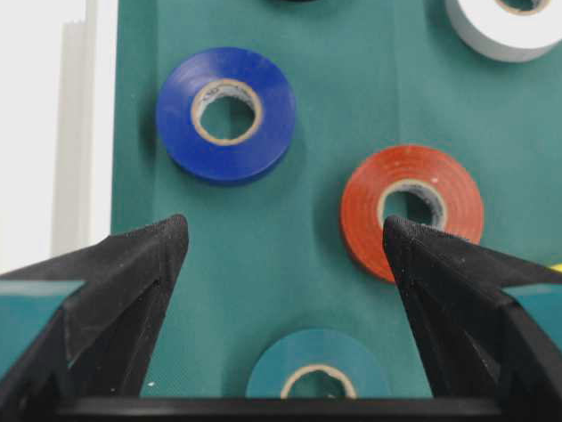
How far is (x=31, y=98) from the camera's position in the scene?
0.313 metres

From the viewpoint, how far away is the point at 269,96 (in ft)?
0.995

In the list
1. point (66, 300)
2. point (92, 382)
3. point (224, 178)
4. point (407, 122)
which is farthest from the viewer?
point (407, 122)

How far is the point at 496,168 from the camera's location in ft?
1.053

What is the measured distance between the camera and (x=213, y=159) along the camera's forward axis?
29.5 centimetres

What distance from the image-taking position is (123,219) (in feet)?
1.003

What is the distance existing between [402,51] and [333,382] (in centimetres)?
19.1

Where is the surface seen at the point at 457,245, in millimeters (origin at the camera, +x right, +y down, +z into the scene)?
(39, 8, 127)

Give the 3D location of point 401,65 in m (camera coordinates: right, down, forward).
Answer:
(0.070, -0.085, 0.330)

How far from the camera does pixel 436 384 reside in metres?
0.131

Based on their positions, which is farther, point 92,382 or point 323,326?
point 323,326

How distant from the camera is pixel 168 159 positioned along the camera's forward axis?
313mm

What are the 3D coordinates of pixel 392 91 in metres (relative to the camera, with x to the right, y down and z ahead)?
(0.064, -0.069, 0.327)

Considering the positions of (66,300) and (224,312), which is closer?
(66,300)

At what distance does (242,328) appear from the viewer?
298 mm

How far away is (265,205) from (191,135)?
5.5 cm

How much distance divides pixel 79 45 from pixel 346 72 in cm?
15.4

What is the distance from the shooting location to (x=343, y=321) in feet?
0.987

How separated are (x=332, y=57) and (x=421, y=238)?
215mm

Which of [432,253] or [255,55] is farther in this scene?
[255,55]

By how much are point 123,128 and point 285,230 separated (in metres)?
0.107

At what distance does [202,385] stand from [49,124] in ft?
0.542

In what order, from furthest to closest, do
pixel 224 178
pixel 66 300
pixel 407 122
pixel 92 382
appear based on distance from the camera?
pixel 407 122
pixel 224 178
pixel 92 382
pixel 66 300
